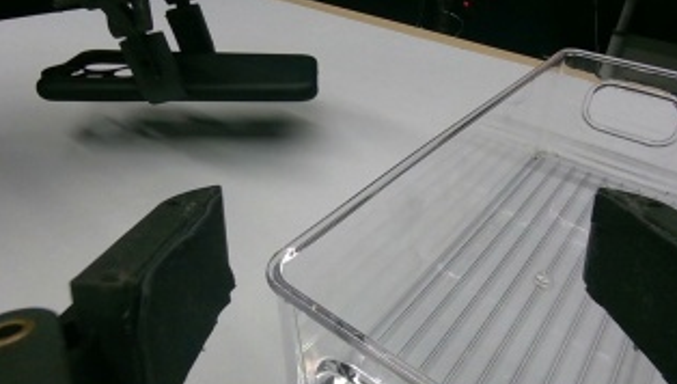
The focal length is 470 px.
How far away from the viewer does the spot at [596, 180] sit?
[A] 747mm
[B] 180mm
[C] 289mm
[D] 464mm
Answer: C
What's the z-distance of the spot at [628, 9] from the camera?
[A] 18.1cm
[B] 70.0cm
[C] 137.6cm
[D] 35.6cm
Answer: C
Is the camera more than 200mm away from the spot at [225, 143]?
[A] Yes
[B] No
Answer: A
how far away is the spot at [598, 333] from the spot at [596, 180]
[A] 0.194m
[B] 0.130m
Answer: B
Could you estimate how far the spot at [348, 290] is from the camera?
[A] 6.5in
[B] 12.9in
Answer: A
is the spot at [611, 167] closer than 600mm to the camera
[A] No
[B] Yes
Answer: B
